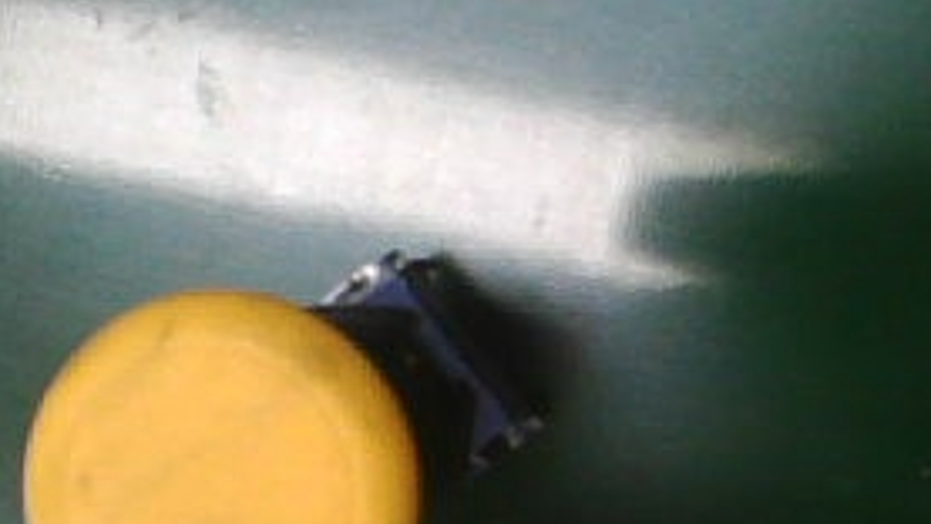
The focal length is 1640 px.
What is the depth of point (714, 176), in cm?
21.7
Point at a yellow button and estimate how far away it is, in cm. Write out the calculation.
Position in the image: (220, 485)
Edge pixels: (25, 490), (418, 490)
Size in pixels = 418 - 25 = 393 px
Real size ≈ 3.6 cm
Depth = focal length × real size / size in pixels = 1640 × 3.6 / 393 = 15.0 cm
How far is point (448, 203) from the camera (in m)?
0.221
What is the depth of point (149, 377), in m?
0.144
